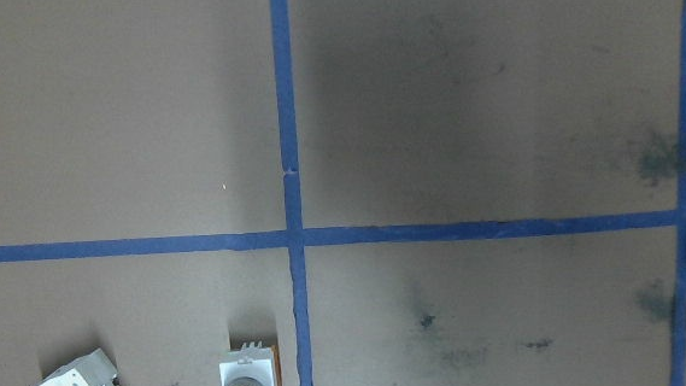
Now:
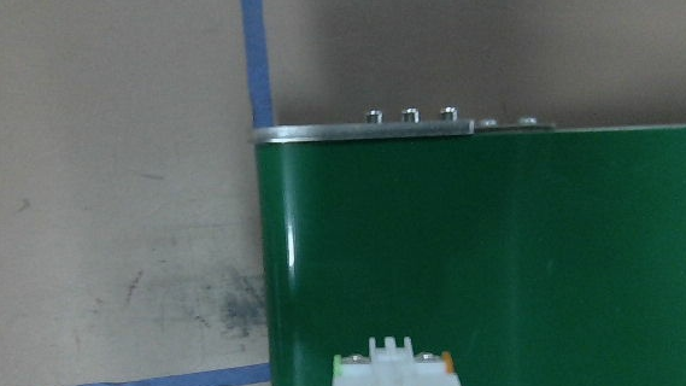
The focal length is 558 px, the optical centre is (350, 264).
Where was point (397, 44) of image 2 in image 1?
out of view
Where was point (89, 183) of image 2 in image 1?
[552, 53]
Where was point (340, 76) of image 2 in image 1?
out of view
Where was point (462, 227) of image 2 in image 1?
out of view
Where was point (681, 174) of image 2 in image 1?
out of view
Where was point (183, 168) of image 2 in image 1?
[625, 42]
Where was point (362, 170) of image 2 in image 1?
out of view
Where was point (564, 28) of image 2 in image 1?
out of view
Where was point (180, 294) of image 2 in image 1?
[608, 147]
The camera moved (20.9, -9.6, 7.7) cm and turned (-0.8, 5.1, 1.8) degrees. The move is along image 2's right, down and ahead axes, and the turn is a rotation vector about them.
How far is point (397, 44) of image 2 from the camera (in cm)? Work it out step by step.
Match in image 1: out of view, so can't triangulate
Depth by eye ≈ 26.7 cm
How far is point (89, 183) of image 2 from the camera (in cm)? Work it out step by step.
Match in image 1: (552, 53)
Lens distortion: small
Without the rotation = (552, 53) rotated by (0.8, -5.1, -1.8) degrees = (492, 45)
Shift in x = 492 - 89 = 403 px
Pixels from centre = 492 - 350 = 142 px
Depth = (focal length · move right - pixels from centre · move ahead) / shift = (558 · 20.9 - 142 · 7.7) / 403 = (11662.2 - 1093.4) / 403 = 10568.8 / 403 = 26.2 cm
